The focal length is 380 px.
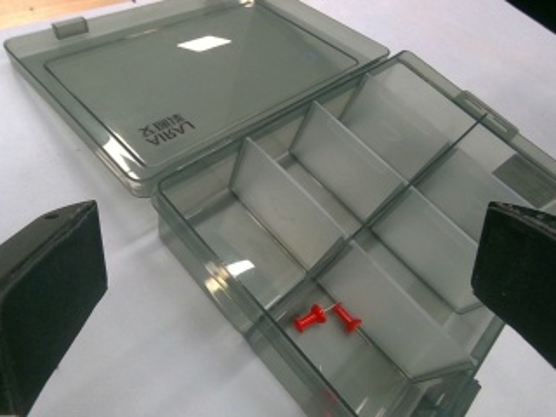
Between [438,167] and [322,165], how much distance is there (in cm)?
6.7

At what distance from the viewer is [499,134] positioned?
0.777ft

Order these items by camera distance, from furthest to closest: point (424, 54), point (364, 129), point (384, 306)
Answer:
point (424, 54)
point (364, 129)
point (384, 306)

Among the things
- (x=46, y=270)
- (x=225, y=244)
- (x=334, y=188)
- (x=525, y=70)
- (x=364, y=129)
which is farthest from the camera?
(x=525, y=70)

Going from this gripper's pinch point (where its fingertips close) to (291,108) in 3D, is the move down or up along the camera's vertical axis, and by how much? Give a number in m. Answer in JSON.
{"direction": "up", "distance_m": 0.058}

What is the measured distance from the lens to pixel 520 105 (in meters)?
0.339

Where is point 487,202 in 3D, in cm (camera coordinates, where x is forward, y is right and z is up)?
(21.4, 11.4, 0.3)

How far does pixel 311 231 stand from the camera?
0.562 feet

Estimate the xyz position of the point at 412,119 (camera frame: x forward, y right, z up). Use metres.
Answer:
(0.217, 0.075, 0.050)

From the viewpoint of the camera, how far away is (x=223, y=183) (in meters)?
0.197

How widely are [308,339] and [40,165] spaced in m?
0.153

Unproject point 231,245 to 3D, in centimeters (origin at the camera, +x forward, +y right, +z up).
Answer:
(18.4, -2.3, -1.8)

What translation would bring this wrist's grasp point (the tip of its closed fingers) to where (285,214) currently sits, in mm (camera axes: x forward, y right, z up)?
(64, 3, 5)

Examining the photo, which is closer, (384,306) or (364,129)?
(384,306)

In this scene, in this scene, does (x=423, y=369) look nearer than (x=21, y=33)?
Yes

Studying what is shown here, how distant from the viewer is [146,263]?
168mm

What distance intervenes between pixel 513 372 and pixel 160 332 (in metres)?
0.173

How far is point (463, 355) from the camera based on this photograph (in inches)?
5.67

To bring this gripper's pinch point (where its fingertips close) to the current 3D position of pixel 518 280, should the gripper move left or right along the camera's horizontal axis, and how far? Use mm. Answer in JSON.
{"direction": "right", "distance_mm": 48}

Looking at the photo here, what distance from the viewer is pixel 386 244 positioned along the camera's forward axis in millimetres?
211

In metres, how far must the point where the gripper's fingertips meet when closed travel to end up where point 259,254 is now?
0.074

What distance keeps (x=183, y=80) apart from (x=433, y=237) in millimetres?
172

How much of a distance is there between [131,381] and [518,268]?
5.28 inches

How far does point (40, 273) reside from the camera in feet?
0.203

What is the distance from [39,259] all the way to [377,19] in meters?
0.366

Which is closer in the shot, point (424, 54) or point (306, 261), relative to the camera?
point (306, 261)

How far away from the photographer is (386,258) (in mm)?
208
